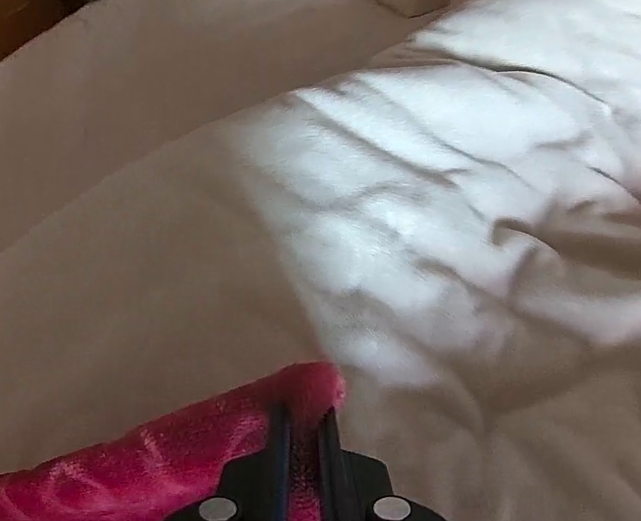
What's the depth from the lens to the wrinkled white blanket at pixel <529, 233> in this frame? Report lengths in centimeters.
Looks like 31.9 centimeters.

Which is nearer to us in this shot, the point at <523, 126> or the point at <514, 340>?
Going with the point at <514, 340>.

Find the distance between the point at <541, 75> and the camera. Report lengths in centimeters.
33.9 centimeters or so.

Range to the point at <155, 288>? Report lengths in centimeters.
It's about 30.5 centimeters away.

